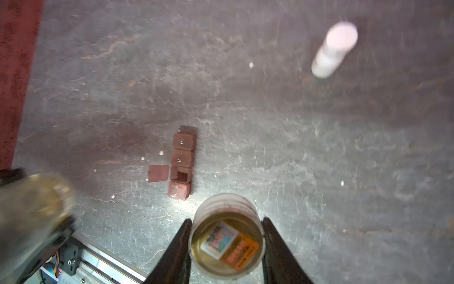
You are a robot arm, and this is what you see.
Q1. The small white bottle located at (341,38) — how wide is it in reality?
(1) 2.1 centimetres
(2) 3.3 centimetres
A1. (2)

Q2. What's the range from the camera to the small white bottle located at (341,38)?
(1) 9.8 centimetres
(2) 18.6 centimetres
A2. (2)

